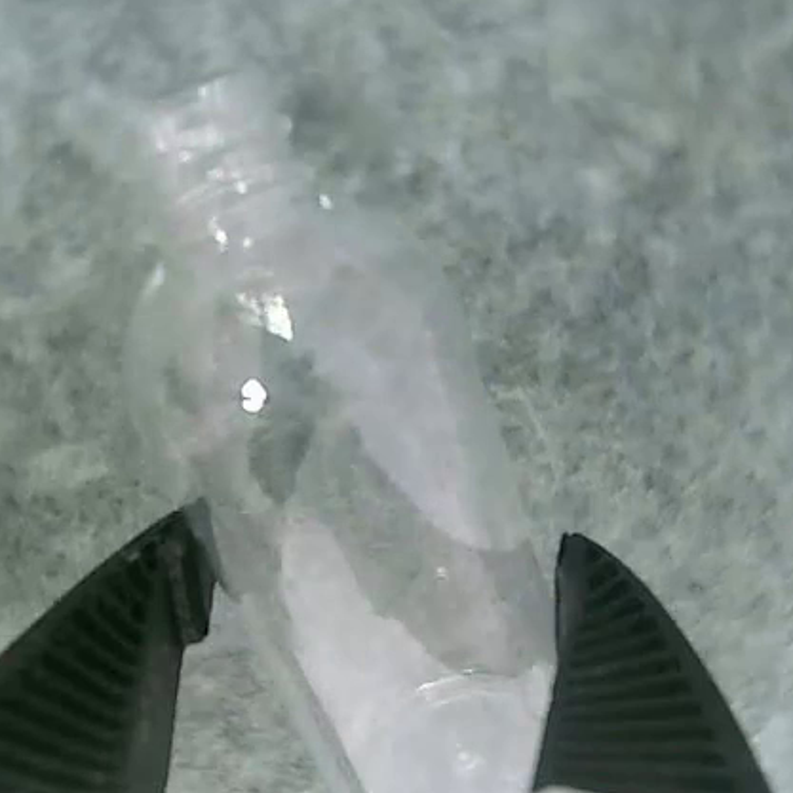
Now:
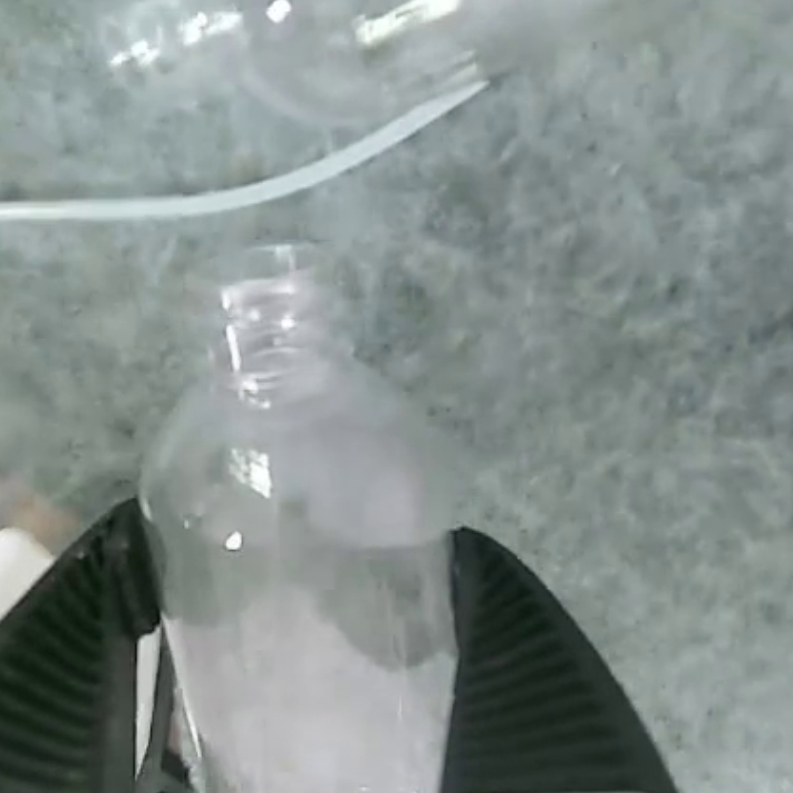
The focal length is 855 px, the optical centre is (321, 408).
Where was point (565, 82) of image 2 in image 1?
out of view
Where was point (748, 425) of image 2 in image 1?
[505, 381]
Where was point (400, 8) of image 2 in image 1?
out of view
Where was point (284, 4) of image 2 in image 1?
out of view
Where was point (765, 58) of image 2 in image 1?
out of view
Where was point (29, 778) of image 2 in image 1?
on the gripper
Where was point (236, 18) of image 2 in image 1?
out of view
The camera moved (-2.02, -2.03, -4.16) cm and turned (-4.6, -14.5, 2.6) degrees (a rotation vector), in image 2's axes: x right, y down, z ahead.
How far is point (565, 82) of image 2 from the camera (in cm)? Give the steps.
Match in image 1: out of view, so can't triangulate
Depth ≈ 14.0 cm
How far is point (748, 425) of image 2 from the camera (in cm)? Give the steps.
Match in image 1: (505, 381)
Lens distortion: small
Corrected for the turn = (505, 381) rotated by (4.6, 14.5, -2.6) degrees = (749, 291)
Parallax in y = 291 - 425 = -134 px
Pixels from centre = 291 - 408 = -117 px
Depth = (focal length * move down - pixels from centre * move ahead) / parallax = (855 * (-2.03) - (-117) * (-4.16)) / (-134) = (-1735.65 - 486.72) / (-134) = -2222.37 / (-134) = 16.6 cm
